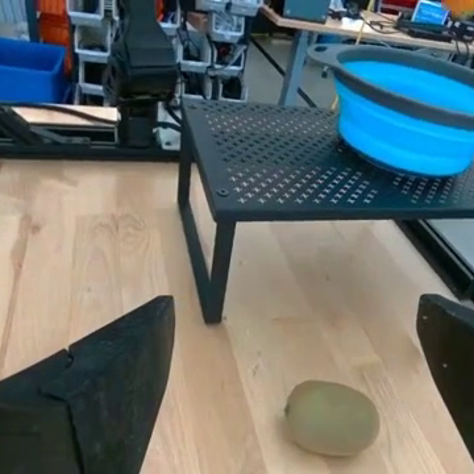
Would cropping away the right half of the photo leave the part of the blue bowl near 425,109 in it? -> no
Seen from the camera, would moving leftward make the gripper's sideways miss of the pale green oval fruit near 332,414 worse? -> yes
